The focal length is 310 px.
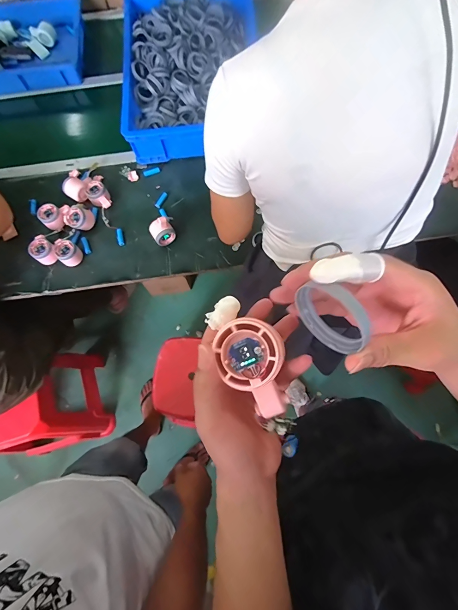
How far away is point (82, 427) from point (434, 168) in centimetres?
127.4

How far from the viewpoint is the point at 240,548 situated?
0.267 meters

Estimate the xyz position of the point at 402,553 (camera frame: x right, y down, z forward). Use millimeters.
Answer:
(144, 206, 257)

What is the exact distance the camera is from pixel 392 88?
0.382 meters

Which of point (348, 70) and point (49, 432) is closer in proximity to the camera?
point (348, 70)

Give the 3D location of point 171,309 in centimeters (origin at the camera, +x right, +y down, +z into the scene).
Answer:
(-28.7, 2.4, 154.0)

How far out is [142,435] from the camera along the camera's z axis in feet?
4.244

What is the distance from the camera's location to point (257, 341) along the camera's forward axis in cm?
24.8

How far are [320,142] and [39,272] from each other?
0.788 m

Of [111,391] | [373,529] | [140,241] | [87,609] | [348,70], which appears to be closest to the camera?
[373,529]

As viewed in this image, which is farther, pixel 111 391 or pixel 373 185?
pixel 111 391

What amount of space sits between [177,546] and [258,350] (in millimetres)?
512

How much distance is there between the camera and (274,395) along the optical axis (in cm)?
25.1

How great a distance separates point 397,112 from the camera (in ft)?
1.298

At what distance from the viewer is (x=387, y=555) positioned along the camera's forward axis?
261 millimetres

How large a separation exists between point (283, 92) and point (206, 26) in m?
0.779

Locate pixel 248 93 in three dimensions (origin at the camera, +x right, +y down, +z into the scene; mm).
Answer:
(25, -273, 401)

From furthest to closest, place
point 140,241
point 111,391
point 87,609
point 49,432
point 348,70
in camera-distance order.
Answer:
point 111,391 > point 49,432 > point 140,241 > point 348,70 > point 87,609

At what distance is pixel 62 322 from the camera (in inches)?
41.16

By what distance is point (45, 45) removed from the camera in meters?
1.050

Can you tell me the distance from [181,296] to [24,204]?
75.6 centimetres

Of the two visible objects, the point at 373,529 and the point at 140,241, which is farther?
the point at 140,241

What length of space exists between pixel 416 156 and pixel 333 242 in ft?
0.509
